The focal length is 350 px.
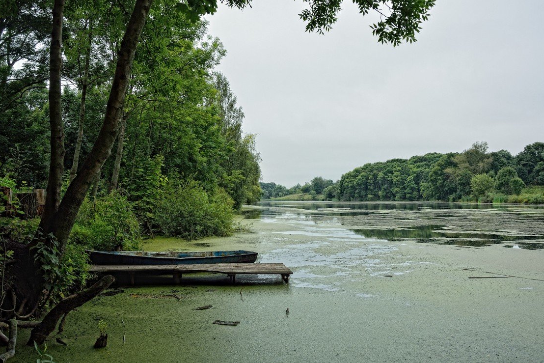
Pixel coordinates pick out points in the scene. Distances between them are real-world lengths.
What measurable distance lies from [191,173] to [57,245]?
13725 millimetres

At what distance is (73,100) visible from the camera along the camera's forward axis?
52.2 ft

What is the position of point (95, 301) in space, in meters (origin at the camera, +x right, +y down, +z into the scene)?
(-2.41, 1.63, 4.68)

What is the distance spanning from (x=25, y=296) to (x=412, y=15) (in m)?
4.93

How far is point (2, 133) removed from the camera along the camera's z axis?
42.6 ft

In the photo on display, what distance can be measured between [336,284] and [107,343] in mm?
3544

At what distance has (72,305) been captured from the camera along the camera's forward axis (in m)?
2.99

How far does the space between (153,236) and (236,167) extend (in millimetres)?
16137

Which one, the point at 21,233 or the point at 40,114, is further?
the point at 40,114

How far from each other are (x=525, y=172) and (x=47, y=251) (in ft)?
236

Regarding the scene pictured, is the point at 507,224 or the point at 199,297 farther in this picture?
the point at 507,224

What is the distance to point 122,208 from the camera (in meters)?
7.49

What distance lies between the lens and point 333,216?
82.3 ft

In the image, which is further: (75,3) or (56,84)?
(75,3)

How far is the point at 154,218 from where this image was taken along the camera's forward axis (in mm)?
11775

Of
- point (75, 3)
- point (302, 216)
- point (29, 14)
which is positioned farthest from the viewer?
point (302, 216)

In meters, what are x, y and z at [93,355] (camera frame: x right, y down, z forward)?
(-1.57, 1.53, 3.03)

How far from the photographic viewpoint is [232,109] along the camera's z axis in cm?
2962

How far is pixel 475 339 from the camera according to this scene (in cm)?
343

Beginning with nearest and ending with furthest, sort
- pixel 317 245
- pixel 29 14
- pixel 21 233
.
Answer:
pixel 21 233, pixel 317 245, pixel 29 14

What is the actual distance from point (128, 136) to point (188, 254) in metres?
8.81

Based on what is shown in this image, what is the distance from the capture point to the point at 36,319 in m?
3.68

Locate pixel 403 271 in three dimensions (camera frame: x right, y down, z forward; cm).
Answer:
(247, 170, 658)
